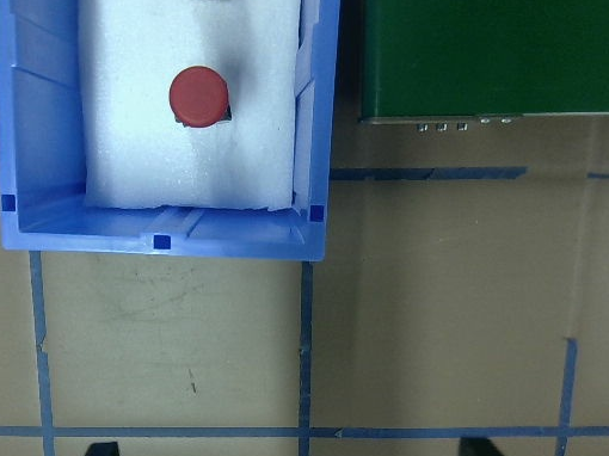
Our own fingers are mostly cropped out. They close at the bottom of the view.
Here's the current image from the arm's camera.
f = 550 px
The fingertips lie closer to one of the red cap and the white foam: the red cap.
